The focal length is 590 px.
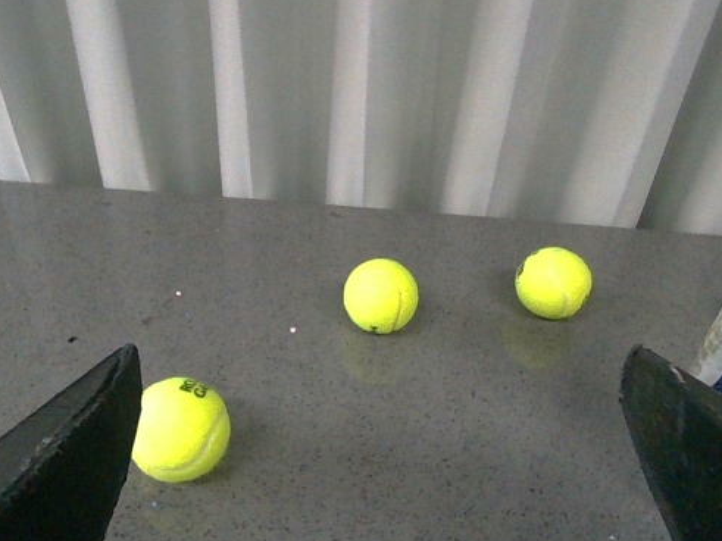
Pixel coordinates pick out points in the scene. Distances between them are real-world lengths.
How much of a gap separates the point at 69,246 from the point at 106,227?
50 millimetres

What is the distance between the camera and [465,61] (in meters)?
0.65

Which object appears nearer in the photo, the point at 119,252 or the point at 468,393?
the point at 468,393

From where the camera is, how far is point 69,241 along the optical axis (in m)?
0.62

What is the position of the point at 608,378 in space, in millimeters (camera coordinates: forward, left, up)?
(522, -212, -93)

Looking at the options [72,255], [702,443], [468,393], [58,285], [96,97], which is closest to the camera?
[702,443]

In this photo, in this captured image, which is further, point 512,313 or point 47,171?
point 47,171

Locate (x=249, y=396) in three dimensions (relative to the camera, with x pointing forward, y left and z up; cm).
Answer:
(46.1, 8.8, -9.9)

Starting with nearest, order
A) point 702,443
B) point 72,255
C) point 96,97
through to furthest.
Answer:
point 702,443 < point 72,255 < point 96,97

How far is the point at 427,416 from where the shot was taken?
0.46 metres

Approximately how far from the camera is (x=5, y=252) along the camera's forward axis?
1.947 ft

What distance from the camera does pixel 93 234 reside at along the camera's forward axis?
638 mm

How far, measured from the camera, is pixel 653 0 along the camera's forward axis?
1.988 ft

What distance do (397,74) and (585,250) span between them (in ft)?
0.99

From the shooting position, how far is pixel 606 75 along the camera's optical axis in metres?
0.66

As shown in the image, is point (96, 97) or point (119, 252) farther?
point (96, 97)

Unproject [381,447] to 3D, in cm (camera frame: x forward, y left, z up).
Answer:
(43.4, -1.4, -12.9)

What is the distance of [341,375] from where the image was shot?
1.615ft

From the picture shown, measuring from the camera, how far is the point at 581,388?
20.00 inches

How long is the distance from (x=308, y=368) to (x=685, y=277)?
451 millimetres

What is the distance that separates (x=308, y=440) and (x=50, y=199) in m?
0.48

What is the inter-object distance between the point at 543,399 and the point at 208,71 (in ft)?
1.62

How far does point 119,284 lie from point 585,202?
0.56 metres
